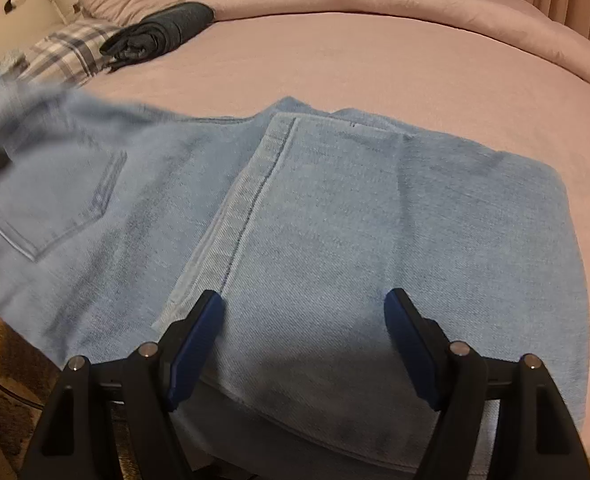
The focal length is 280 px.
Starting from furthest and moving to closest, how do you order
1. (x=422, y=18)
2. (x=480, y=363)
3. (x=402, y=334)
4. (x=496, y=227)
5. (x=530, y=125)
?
1. (x=422, y=18)
2. (x=530, y=125)
3. (x=496, y=227)
4. (x=402, y=334)
5. (x=480, y=363)

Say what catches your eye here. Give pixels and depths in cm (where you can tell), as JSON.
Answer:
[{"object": "back pocket", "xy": [51, 204]}, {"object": "pink bed", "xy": [395, 62], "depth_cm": 25.3}]

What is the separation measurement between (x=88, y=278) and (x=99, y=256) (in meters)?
0.016

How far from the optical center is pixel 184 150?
0.573ft

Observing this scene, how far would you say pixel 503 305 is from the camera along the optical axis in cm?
9.6

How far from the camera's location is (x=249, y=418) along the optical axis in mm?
92

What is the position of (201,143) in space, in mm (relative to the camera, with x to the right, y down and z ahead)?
(-67, -67, 176)

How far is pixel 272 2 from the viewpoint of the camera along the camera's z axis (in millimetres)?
439

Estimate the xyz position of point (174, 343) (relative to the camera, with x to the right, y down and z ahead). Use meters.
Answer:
(-0.039, 0.034, 0.078)

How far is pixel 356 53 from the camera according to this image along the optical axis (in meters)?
0.275

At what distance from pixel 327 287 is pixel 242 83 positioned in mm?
242

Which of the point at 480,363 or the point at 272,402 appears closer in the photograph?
the point at 480,363

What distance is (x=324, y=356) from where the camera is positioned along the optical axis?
0.100 meters

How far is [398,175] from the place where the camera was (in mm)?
133

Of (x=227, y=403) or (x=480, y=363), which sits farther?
(x=227, y=403)

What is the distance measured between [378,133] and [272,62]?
0.219 meters

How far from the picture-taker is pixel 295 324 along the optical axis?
10.8 centimetres

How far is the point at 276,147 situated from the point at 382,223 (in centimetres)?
7.5
